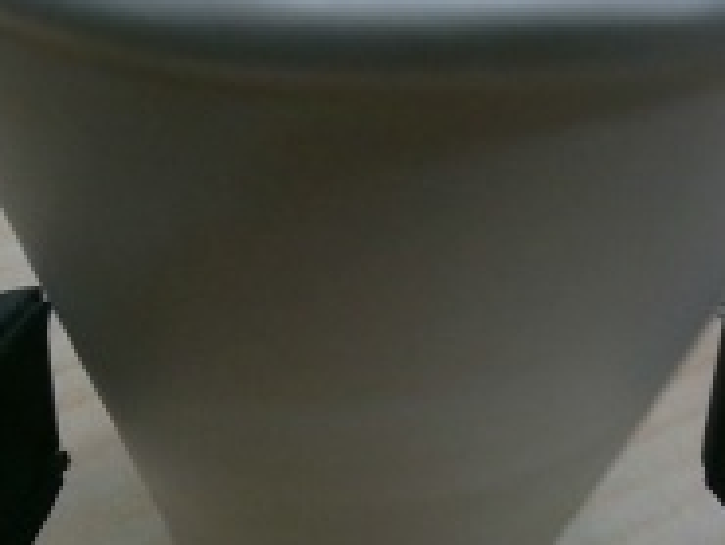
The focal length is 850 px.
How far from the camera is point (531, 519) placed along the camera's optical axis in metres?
0.092

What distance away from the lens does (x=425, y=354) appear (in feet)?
0.189

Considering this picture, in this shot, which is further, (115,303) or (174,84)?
(115,303)

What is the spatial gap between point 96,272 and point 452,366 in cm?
2.6

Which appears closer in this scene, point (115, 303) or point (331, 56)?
point (331, 56)

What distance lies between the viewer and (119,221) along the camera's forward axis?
5.2cm

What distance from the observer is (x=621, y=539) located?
137 millimetres

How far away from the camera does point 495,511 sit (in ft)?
0.276

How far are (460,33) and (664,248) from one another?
0.98 inches

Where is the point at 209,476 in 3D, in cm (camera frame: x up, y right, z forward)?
(-2.0, -1.5, 8.1)

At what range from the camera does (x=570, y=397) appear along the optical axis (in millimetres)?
69

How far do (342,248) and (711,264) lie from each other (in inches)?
1.10

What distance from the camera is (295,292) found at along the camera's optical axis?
5.2cm

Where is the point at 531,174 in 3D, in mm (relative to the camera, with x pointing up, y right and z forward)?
(5, 8, 43)

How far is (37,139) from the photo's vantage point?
0.049 m

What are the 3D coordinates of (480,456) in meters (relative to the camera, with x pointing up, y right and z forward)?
(-0.016, 0.010, 0.072)

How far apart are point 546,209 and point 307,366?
22 millimetres

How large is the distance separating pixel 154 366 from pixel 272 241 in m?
0.024

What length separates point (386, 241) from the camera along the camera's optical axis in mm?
47

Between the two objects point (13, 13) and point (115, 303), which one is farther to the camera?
point (115, 303)
